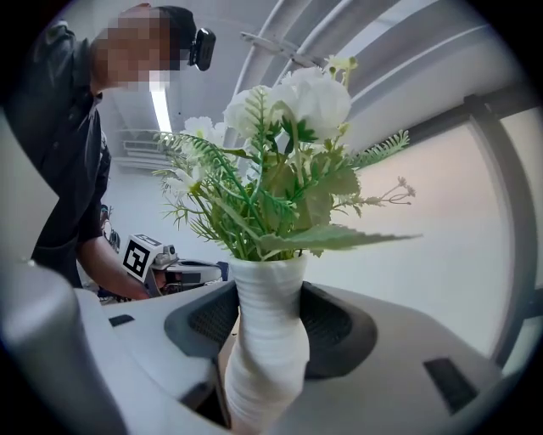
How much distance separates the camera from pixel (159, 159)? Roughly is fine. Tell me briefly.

Approximately 199 cm.

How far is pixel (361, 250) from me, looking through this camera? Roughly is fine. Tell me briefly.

It's 70 cm away.

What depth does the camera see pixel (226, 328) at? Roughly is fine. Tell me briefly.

Close to 7 cm.

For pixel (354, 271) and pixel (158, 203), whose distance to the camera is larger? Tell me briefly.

Pixel (158, 203), by depth.

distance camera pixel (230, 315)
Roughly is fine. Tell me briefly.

I'd estimate 8 cm.

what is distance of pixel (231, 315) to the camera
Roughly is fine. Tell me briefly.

Close to 8 cm.

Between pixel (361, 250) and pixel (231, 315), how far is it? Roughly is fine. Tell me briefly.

About 86 cm apart.

